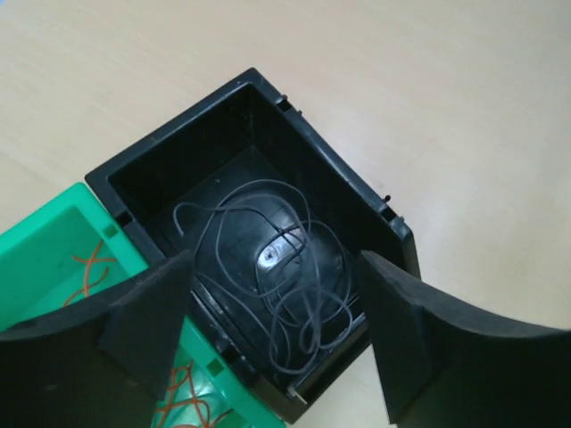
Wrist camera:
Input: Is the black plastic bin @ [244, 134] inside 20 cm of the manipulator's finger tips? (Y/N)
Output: Y
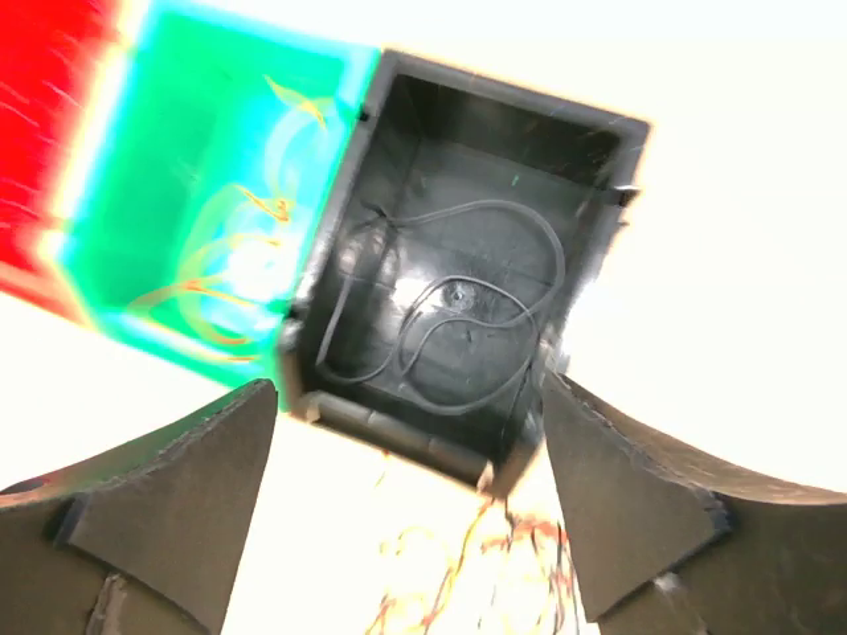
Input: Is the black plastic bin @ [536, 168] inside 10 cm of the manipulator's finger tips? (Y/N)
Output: N
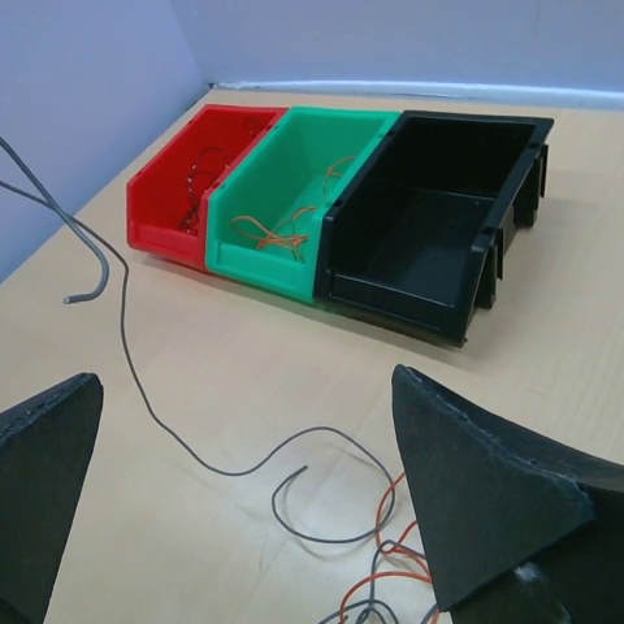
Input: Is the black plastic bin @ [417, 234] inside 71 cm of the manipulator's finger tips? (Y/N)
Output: Y
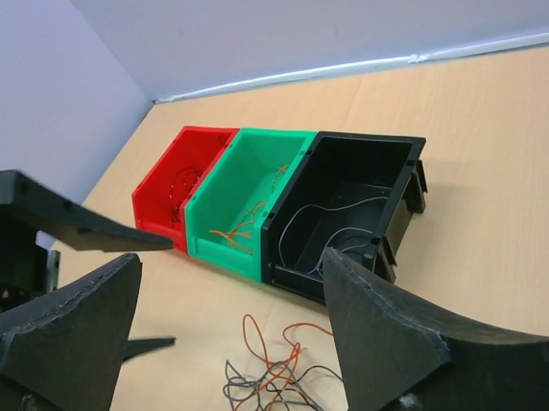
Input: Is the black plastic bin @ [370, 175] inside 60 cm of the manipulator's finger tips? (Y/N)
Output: Y
